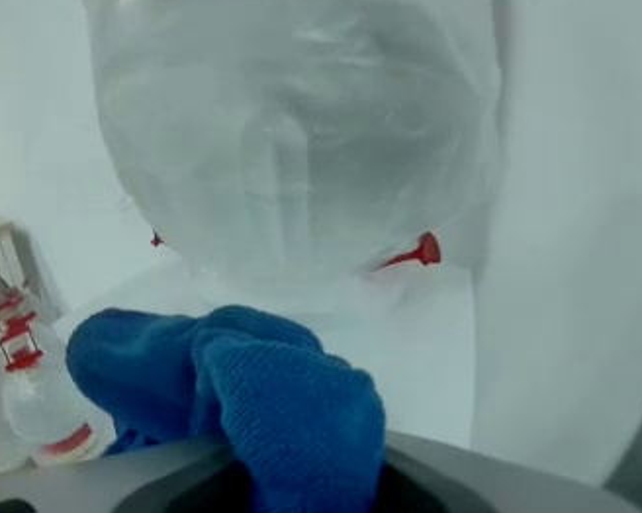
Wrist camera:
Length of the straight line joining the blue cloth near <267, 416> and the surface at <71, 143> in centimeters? ~80.2 cm
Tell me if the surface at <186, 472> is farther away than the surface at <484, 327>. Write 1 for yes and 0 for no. 0
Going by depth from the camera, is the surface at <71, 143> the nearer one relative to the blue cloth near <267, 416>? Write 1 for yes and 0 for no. 0
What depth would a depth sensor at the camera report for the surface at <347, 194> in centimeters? ~13.0 cm
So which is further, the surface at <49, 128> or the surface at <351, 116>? the surface at <49, 128>
